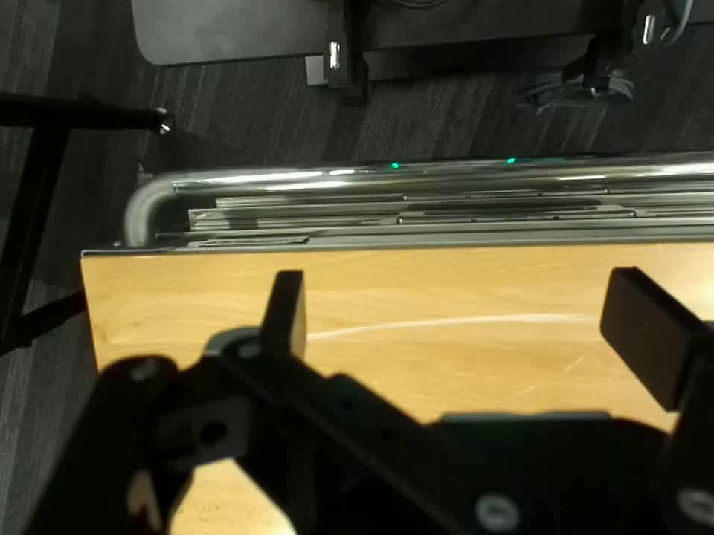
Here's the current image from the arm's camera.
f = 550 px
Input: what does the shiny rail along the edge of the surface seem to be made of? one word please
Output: metal
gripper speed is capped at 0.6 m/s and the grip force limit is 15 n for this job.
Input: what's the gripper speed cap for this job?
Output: 0.6 m/s
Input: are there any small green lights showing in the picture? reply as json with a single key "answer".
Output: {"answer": "yes"}
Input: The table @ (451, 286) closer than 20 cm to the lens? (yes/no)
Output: no
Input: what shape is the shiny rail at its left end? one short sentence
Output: it's a round tube that curves around in a bend.
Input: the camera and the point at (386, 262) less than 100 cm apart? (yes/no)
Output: yes
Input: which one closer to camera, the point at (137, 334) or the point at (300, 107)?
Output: the point at (137, 334)
